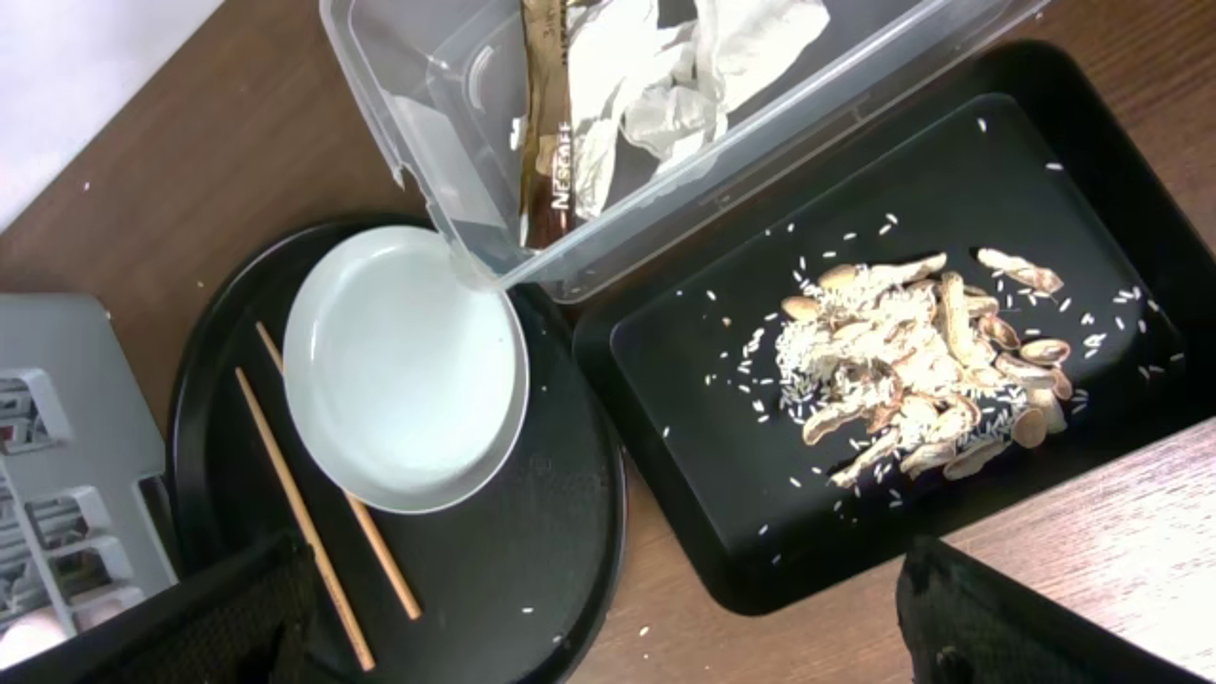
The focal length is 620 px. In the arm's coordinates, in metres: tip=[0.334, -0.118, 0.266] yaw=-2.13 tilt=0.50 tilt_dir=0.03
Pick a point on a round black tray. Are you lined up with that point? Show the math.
Round black tray: pixel (508, 559)
Spot straight below the gripper: (740, 393)
Error right in the image ≈ -0.146 m
Error up in the image ≈ -0.114 m
Image right, in the arm's axes = (cos(yaw), sin(yaw)) = (cos(-2.13), sin(-2.13)) = (-0.531, -0.848)
Image up, in the arm's axes = (-sin(yaw), cos(yaw)) = (0.848, -0.531)
Move = error right × image right + error up × image up = -0.146 × (-0.531, -0.848) + (-0.114) × (0.848, -0.531) = (-0.019, 0.184) m
Goal = tip + move = (0.334, -0.118) + (-0.019, 0.184) = (0.315, 0.066) m
Distance to move = √((-0.019)² + 0.184²) = 0.185 m
Lined up (within 0.02 m)? 0.185 ≥ 0.02, so no
